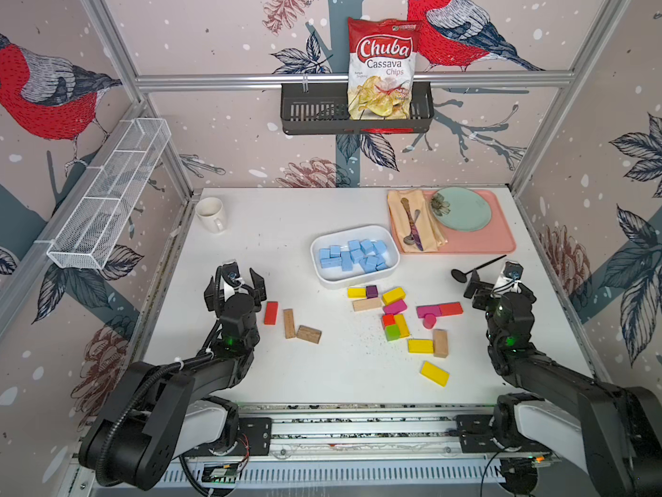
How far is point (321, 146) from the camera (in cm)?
113.9
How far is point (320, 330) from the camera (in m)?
0.891
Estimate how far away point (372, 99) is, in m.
0.892
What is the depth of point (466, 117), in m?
1.069
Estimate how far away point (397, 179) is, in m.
1.241
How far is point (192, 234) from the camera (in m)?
1.115
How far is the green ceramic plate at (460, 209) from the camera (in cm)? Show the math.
Actual span ≈ 20.2 cm
Edges: (430, 209), (491, 209)
Span in pixels = 491 - 430 = 61 px
Focal length ≈ 340 px
Depth = focal length * actual span / span in pixels = 340 * 20.2 / 61 = 112.6 cm
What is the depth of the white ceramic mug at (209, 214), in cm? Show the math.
Actual span ≈ 11.0 cm
Edges: (209, 196), (209, 232)
Span in pixels = 232 - 196 = 36 px
Depth = focal length * actual span / span in pixels = 340 * 11.0 / 36 = 103.9 cm
